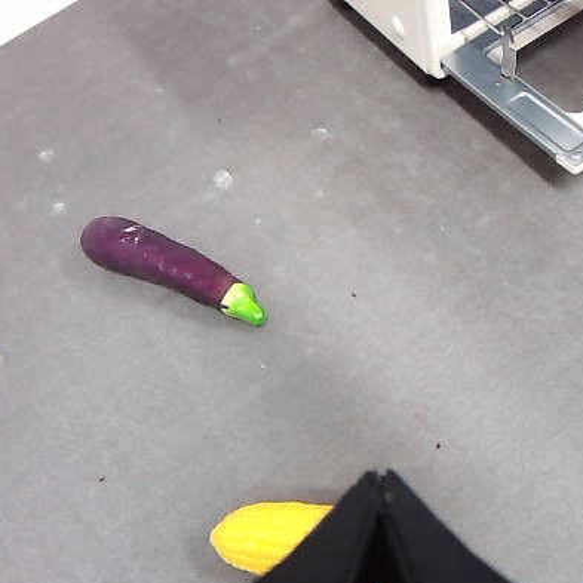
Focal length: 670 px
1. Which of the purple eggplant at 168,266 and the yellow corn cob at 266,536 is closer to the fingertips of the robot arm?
the yellow corn cob
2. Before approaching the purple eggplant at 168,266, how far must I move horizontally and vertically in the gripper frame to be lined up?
0.157 m left and 0.040 m down
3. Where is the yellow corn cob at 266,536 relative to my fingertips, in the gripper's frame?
0.066 m left, 0.162 m down and 0.224 m forward
